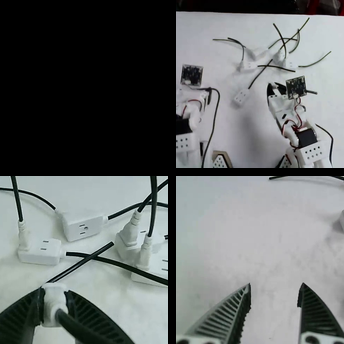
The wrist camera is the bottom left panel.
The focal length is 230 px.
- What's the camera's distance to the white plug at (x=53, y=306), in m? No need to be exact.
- 0.12 metres
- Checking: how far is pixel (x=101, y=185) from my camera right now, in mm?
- 367 millimetres
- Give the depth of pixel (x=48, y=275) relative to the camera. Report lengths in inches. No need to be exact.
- 10 inches
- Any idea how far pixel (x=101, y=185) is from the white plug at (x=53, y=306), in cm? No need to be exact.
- 29 centimetres
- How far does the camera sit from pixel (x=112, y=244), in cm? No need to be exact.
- 27 centimetres
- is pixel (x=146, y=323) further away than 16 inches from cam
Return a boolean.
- False
